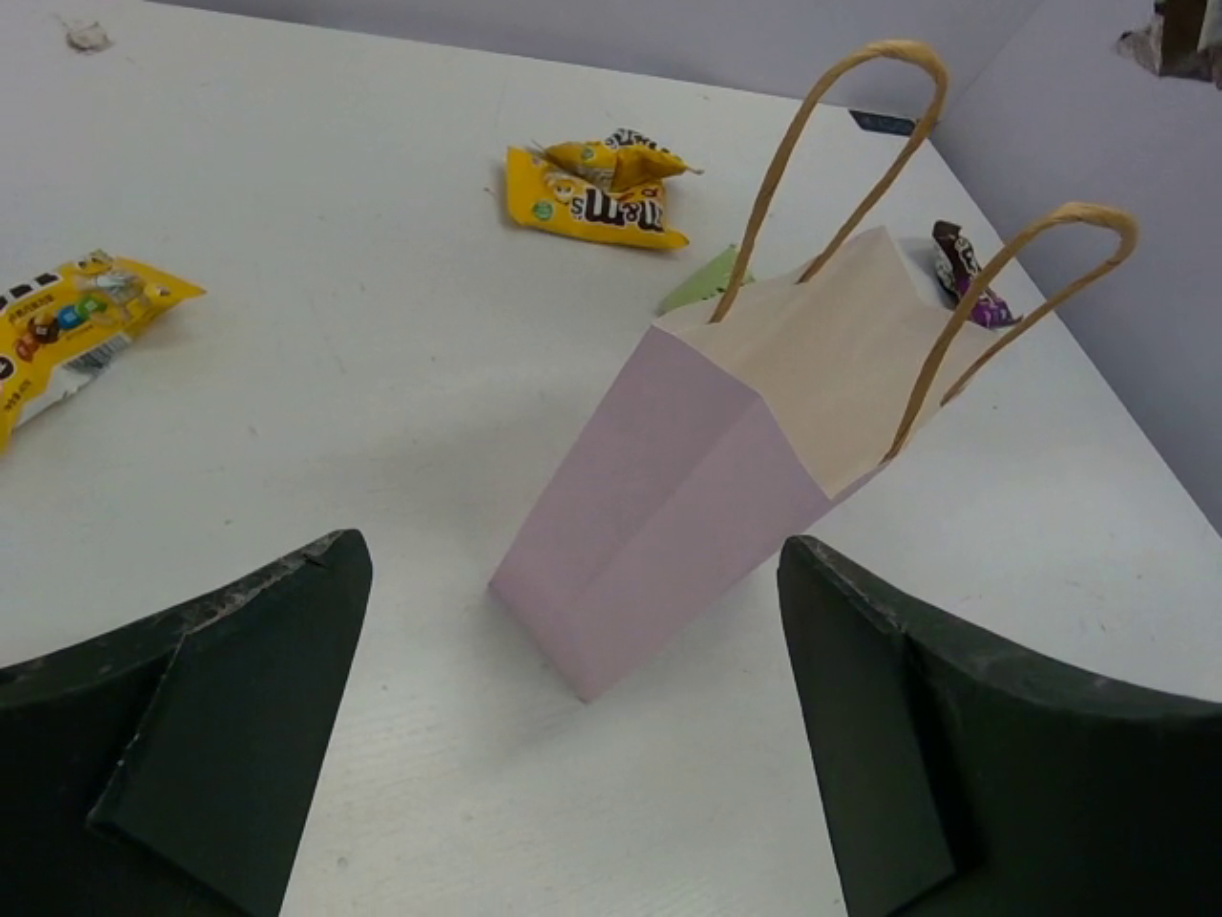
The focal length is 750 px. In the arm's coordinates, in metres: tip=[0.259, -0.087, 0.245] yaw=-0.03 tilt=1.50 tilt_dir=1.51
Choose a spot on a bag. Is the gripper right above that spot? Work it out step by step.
Bag: pixel (745, 419)
Going straight down, the gripper lands at: (388, 785)
Error right in the image ≈ 0.066 m
Error up in the image ≈ 0.073 m
Image right, in the arm's axes = (cos(yaw), sin(yaw)) = (cos(-0.03), sin(-0.03)) = (1.000, -0.030)
Image up, in the arm's axes = (-sin(yaw), cos(yaw)) = (0.030, 1.000)
Move = error right · image right + error up · image up = 0.066 · (1.000, -0.030) + 0.073 · (0.030, 1.000) = (0.068, 0.071) m
Target = tip + move = (0.259, -0.087) + (0.068, 0.071) = (0.327, -0.016) m
Length of the move = √(0.068² + 0.071²) = 0.098 m
Lined up (within 0.02 m)? 0.098 ≥ 0.02, so no
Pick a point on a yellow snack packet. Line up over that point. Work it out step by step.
Yellow snack packet: pixel (65, 319)
Going straight down, the gripper lands at: (388, 785)
Error right in the image ≈ -0.188 m
Error up in the image ≈ 0.184 m
Image right, in the arm's axes = (cos(yaw), sin(yaw)) = (cos(-0.03), sin(-0.03)) = (1.000, -0.030)
Image up, in the arm's axes = (-sin(yaw), cos(yaw)) = (0.030, 1.000)
Move = error right · image right + error up · image up = -0.188 · (1.000, -0.030) + 0.184 · (0.030, 1.000) = (-0.182, 0.190) m
Target = tip + move = (0.259, -0.087) + (-0.182, 0.190) = (0.077, 0.103) m
Length of the move = √((-0.182)² + 0.190²) = 0.263 m
Lined up to begin with (within 0.02 m)? 0.263 ≥ 0.02, so no
